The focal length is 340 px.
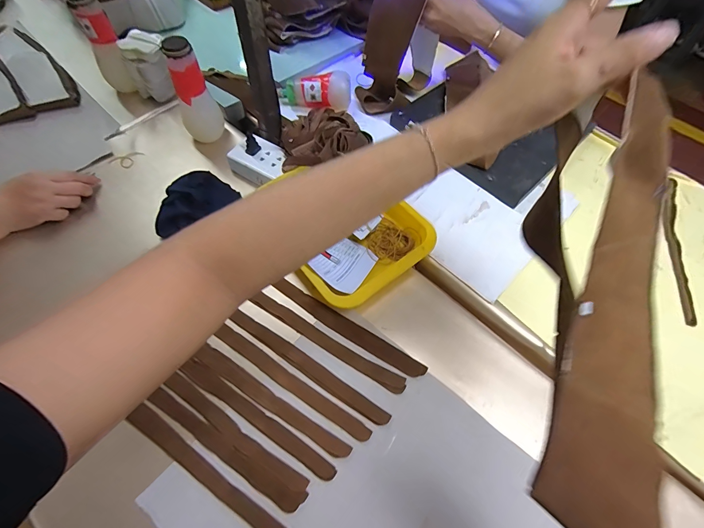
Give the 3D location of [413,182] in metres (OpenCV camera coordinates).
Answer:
(0.045, -0.059, 0.249)

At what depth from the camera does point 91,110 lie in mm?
707

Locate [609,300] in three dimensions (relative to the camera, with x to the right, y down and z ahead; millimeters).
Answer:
(168, 24, 223)

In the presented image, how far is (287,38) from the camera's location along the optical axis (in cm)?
74.5

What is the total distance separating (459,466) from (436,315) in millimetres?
192

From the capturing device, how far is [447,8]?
57.6cm

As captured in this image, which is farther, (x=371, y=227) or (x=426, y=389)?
(x=371, y=227)

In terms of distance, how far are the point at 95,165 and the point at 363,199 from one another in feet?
1.94

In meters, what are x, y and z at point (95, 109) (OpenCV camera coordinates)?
(-0.532, -0.321, 0.710)

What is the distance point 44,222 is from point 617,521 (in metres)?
0.75

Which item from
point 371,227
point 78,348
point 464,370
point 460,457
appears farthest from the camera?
point 371,227

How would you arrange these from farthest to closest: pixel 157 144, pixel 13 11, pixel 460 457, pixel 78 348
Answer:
pixel 13 11 → pixel 157 144 → pixel 460 457 → pixel 78 348

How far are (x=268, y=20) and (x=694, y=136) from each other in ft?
7.18

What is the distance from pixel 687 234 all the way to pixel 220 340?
777mm

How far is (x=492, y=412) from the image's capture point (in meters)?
0.43

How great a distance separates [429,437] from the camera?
41.8 cm

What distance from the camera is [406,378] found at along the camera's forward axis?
44.7 centimetres

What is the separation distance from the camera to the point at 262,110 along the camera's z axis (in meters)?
0.57

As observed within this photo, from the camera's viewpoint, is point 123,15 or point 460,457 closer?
point 460,457

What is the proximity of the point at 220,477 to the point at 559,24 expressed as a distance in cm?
51.0

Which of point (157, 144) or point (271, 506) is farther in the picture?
point (157, 144)

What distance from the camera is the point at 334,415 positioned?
425 millimetres

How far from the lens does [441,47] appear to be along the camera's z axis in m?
0.64
